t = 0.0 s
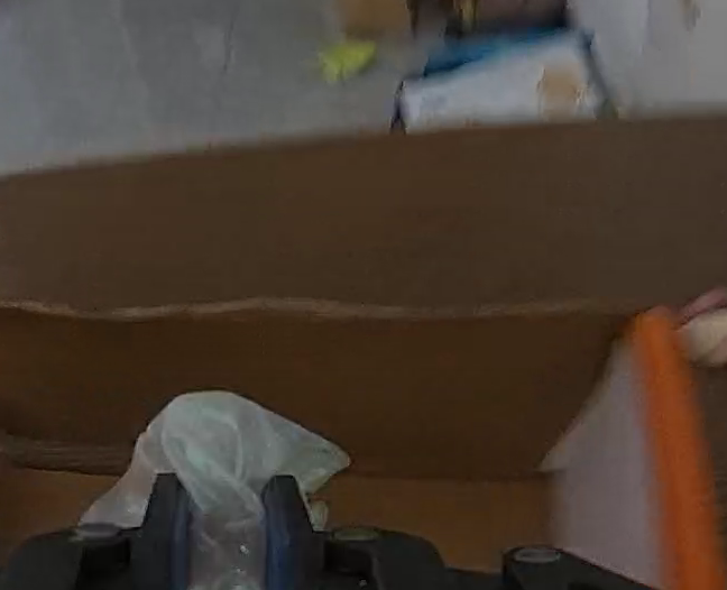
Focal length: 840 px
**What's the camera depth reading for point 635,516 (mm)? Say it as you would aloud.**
One hundred sixty-four millimetres

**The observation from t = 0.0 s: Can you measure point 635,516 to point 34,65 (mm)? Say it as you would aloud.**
Two thousand two hundred fifty-six millimetres

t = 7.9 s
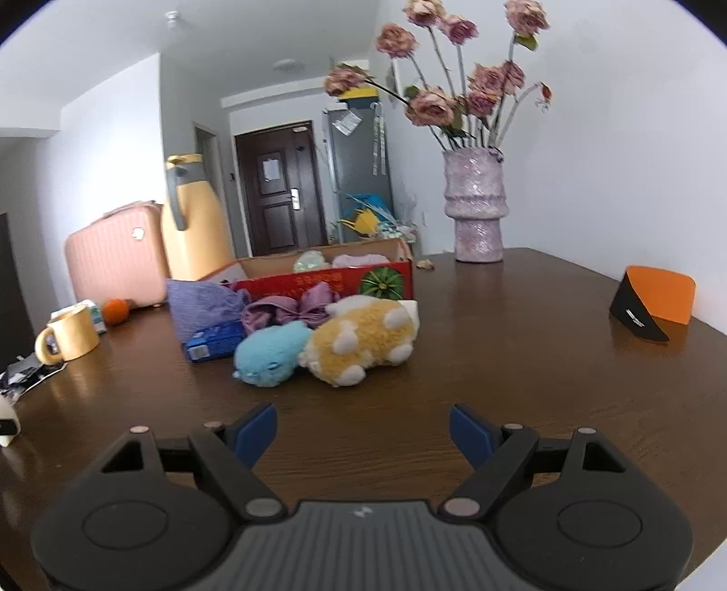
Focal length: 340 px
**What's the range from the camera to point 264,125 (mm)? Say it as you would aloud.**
Four thousand one hundred sixty-one millimetres

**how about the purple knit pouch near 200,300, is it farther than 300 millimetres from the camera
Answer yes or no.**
Yes

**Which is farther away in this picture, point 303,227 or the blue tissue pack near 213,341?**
Point 303,227

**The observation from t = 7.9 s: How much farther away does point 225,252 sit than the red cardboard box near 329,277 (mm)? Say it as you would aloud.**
Two hundred twenty-five millimetres

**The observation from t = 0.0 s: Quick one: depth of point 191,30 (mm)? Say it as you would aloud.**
Two thousand eighty-seven millimetres

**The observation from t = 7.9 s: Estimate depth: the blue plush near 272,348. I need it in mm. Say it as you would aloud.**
Three hundred four millimetres

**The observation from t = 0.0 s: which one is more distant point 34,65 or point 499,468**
Point 34,65

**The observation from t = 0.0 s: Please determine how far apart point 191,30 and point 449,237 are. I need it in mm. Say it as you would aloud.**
One thousand nine hundred fifty-eight millimetres

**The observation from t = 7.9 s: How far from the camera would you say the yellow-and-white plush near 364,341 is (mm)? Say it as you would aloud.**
Two hundred eighty-five millimetres

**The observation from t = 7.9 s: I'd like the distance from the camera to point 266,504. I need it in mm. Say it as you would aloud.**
Sixty millimetres

